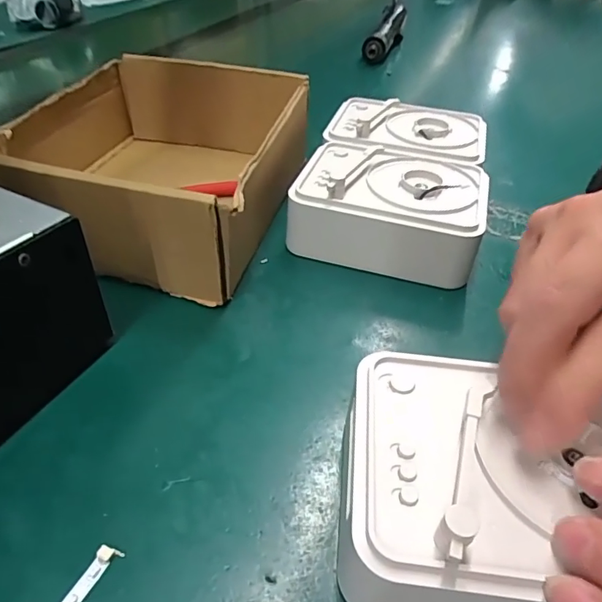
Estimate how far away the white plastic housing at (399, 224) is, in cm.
33.2
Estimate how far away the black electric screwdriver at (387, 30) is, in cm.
71.7
